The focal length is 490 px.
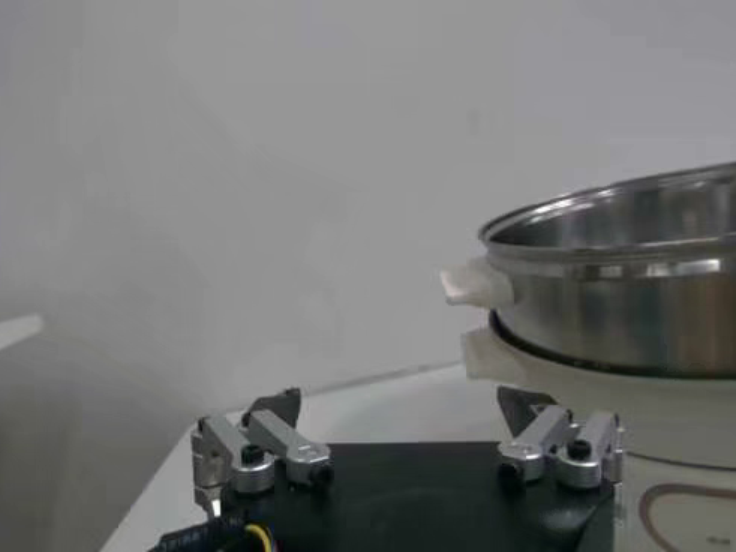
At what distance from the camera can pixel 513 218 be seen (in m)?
0.443

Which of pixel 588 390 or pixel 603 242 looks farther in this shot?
pixel 603 242

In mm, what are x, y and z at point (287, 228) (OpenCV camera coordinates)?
(-107, -63, 659)

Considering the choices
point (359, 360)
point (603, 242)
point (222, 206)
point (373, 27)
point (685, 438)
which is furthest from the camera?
point (359, 360)

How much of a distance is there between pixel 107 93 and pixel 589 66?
60.8cm

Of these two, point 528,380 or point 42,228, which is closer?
point 528,380

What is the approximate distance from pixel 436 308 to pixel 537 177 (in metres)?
0.219

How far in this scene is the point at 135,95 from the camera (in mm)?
620

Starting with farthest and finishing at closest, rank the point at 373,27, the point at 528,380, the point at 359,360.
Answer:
the point at 359,360 > the point at 373,27 > the point at 528,380

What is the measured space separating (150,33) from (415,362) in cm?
54.3

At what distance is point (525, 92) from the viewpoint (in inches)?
24.49

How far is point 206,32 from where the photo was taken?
1.983ft

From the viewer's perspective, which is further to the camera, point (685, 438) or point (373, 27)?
point (373, 27)

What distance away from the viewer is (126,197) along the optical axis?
0.648 m

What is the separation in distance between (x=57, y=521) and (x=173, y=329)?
0.373m

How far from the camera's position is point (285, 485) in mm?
165

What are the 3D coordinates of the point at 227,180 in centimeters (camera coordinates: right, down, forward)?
(-18.3, -12.4, 64.4)

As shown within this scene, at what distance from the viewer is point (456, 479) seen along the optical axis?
6.36 inches

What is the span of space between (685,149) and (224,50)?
1.996 ft

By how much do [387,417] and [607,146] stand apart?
44.9 cm

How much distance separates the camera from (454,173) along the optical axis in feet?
2.113

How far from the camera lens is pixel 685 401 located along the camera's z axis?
255 millimetres

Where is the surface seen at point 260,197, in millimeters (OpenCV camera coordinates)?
(-141, -103, 650)
